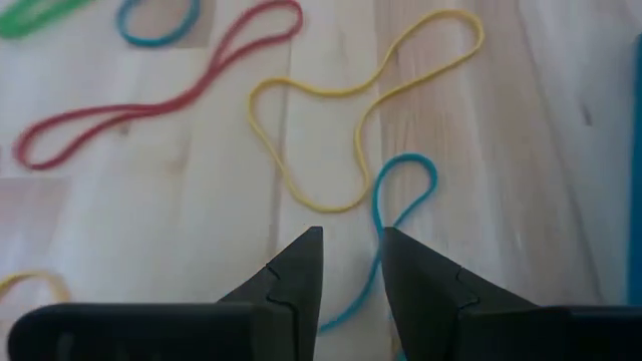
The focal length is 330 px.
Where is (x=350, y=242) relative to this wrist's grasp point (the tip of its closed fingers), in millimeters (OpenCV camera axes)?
(1, 5, 23)

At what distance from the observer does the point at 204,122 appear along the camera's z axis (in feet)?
0.508

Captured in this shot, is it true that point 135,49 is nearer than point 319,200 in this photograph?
No

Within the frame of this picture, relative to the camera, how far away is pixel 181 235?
135 millimetres

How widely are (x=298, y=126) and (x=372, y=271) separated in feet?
0.237

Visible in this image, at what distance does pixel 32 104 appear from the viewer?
6.39 inches

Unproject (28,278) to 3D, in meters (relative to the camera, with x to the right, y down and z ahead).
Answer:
(-0.119, 0.039, 0.131)

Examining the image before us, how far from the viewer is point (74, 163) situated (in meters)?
0.149

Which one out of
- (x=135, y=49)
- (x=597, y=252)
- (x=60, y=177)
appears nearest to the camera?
(x=597, y=252)

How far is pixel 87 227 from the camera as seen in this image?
0.453ft

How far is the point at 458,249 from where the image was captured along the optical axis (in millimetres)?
129

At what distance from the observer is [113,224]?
5.44 inches

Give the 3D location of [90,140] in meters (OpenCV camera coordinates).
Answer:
(-0.109, -0.020, 0.153)

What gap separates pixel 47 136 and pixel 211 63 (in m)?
0.085

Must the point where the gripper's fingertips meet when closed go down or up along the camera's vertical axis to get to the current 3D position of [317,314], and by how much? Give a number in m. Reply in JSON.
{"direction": "down", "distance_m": 0.017}

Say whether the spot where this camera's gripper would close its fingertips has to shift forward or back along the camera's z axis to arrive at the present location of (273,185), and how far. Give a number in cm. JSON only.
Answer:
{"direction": "forward", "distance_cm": 3.3}

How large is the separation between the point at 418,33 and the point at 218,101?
10.9 cm

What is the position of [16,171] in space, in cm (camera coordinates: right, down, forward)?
(-14.0, -0.5, 14.9)

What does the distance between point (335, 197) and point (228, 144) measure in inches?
2.18

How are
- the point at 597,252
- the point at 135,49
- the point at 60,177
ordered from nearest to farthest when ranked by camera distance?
1. the point at 597,252
2. the point at 60,177
3. the point at 135,49

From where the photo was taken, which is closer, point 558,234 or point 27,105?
point 558,234

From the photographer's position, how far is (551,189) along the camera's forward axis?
0.137 metres

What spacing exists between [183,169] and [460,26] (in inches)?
6.21

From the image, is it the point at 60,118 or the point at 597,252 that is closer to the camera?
the point at 597,252

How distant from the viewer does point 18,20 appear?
18.4cm

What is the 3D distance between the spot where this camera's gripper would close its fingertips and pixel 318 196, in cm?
3.5
